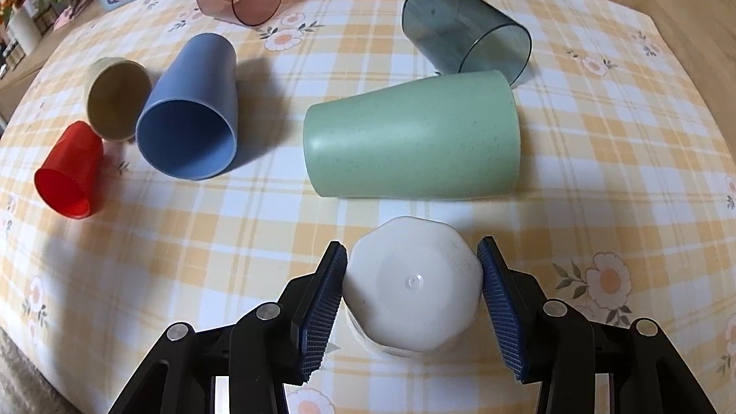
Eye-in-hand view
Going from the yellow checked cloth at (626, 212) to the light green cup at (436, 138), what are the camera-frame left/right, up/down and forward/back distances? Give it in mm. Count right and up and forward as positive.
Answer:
-148, +45, -50
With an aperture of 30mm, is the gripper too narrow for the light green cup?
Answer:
yes
